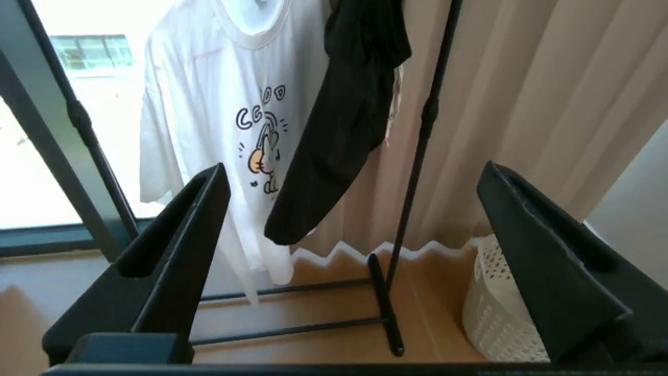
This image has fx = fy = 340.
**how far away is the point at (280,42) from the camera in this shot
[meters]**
0.664

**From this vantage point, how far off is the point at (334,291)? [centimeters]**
141.1

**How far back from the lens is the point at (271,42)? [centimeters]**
64.0

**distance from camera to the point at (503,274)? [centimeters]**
136.5

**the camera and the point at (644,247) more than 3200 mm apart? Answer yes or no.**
No.

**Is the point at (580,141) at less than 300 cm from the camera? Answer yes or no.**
Yes.

